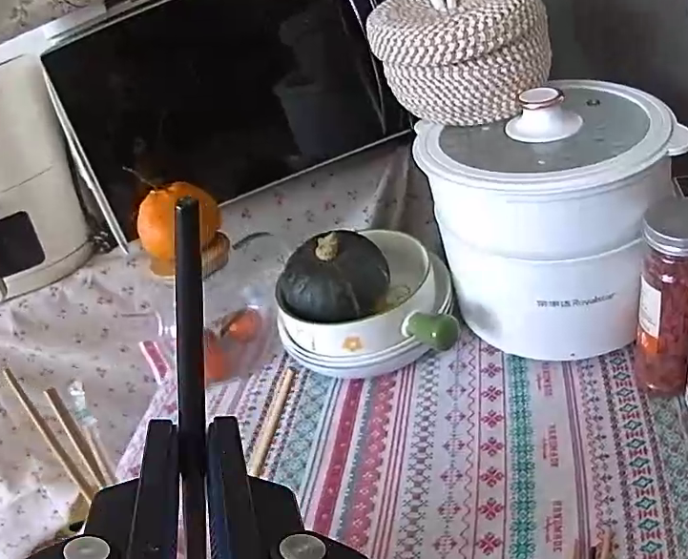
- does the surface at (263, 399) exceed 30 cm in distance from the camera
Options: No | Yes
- Yes
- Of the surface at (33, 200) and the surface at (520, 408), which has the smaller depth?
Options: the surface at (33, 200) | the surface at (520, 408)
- the surface at (520, 408)
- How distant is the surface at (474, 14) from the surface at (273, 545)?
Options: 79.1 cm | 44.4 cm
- 44.4 cm
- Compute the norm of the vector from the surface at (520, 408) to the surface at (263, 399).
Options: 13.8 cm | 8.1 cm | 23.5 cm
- 23.5 cm
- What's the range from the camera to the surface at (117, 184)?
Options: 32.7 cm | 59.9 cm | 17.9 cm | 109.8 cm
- 59.9 cm
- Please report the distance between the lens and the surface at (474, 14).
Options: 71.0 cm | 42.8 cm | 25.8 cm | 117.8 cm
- 42.8 cm
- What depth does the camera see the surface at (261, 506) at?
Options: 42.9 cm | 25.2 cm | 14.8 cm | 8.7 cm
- 8.7 cm
